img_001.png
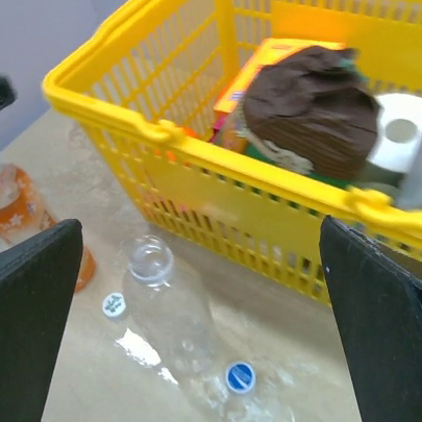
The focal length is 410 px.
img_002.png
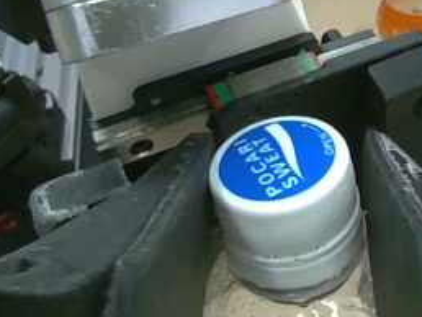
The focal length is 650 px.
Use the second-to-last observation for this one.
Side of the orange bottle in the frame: left.
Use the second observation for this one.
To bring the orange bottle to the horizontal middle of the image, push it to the left.
